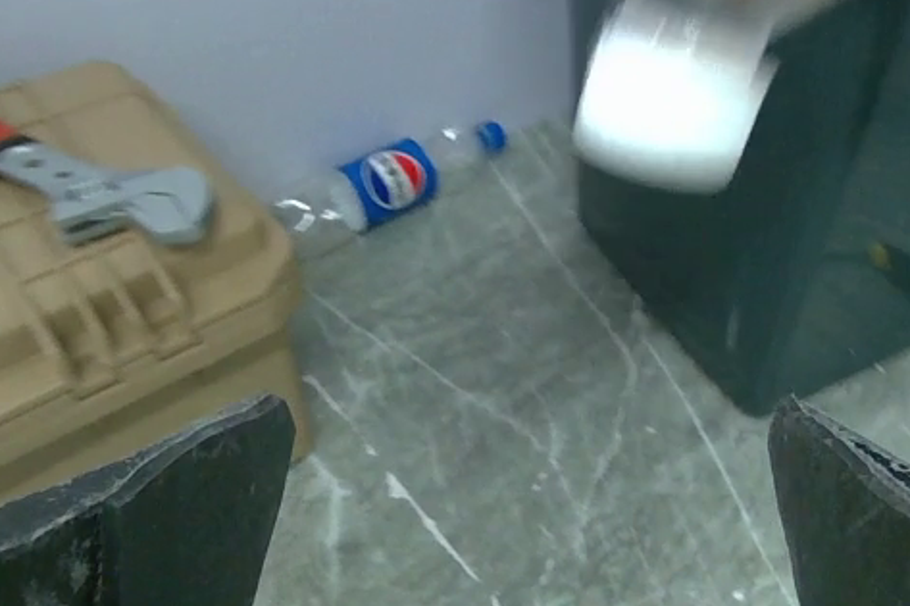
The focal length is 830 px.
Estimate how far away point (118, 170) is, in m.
0.41
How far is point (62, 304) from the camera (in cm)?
36.7
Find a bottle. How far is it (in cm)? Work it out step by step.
Position in the image: (345, 199)
Edges: (379, 148), (410, 210)
Size in the image = sqrt((410 - 379)**2 + (210 - 148)**2) = 69 px
True size ~ 5.8 cm
Distance = focal length * true size / size in the image = 830 * 5.8 / 69 = 69.8 cm
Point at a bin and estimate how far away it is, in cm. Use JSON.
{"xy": [805, 270], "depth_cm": 47.1}
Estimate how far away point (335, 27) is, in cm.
66.0
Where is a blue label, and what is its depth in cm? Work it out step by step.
Position in the image: (391, 176)
Edges: (358, 196), (429, 160)
Size in the image = sqrt((429 - 358)**2 + (196 - 160)**2) = 80 px
True size ~ 6.9 cm
Distance = focal length * true size / size in the image = 830 * 6.9 / 80 = 71.6 cm
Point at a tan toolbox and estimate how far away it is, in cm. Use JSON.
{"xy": [10, 376], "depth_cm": 36.3}
